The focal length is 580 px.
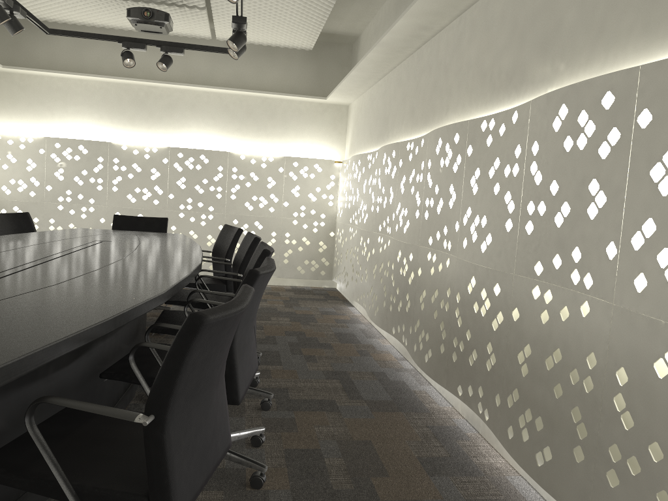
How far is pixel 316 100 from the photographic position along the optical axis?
6122 millimetres

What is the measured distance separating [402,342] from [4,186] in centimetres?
453

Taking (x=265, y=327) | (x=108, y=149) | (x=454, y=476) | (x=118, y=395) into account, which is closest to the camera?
(x=454, y=476)

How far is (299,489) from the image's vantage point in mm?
1976

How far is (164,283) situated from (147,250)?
3.60 ft

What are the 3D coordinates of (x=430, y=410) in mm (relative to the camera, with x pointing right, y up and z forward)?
(473, -781, 2823)

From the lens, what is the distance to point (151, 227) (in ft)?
14.9

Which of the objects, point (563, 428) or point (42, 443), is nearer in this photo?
point (42, 443)

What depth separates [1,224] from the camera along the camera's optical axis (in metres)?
3.73

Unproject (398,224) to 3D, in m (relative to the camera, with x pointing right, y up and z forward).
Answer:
(0.42, 0.17, 3.80)

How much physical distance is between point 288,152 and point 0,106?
2.91 m

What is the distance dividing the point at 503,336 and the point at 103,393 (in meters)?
1.57

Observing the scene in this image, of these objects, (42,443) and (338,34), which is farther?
(338,34)

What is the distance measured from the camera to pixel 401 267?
3.96m

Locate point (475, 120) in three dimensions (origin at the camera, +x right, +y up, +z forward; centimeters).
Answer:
(65, 60, 266)

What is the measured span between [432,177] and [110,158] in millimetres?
3918

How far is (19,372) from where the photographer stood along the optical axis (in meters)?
1.10

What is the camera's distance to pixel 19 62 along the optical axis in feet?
18.9

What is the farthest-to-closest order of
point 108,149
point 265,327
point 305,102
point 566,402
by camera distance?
point 305,102 → point 108,149 → point 265,327 → point 566,402

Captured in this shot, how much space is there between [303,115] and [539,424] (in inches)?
189

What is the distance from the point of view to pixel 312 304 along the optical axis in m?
5.38

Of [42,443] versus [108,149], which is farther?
[108,149]

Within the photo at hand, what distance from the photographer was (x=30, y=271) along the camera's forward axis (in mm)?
2118
